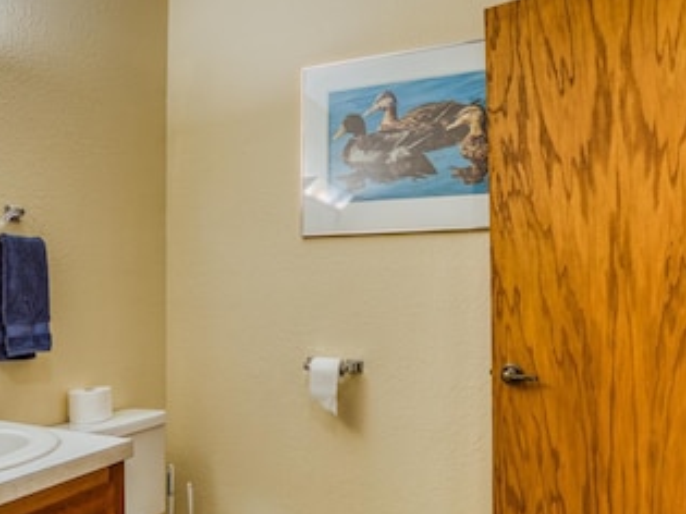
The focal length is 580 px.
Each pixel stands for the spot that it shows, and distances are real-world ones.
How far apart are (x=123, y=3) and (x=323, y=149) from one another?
0.96m

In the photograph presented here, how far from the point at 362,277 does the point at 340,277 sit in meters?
0.08

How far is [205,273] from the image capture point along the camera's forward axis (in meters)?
2.32

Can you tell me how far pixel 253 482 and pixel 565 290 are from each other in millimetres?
1345

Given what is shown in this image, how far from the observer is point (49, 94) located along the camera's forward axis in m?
1.86

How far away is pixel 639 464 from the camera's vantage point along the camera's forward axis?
1595mm

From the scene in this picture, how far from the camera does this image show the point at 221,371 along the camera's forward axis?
7.45 ft

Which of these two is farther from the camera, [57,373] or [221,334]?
[221,334]

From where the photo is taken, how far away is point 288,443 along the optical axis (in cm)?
214

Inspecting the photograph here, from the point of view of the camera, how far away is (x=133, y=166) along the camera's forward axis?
2.21 m

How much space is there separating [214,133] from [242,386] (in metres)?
1.02

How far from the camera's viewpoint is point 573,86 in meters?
1.74

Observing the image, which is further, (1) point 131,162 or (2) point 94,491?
(1) point 131,162

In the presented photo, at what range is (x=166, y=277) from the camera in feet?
7.76

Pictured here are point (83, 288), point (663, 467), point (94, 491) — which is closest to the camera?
point (94, 491)

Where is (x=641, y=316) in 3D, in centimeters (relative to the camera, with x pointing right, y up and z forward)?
(81, -17, 161)

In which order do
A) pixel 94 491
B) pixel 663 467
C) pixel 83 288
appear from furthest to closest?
pixel 83 288
pixel 663 467
pixel 94 491

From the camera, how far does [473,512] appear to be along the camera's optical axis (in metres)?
1.90

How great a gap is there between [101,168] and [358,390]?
4.02 feet

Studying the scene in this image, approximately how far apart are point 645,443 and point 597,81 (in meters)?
1.01

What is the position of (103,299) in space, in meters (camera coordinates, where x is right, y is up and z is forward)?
(-0.87, -0.16, 2.03)

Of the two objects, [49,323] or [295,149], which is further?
[295,149]

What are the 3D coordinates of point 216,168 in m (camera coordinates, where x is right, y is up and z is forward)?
(-0.52, 0.35, 2.33)
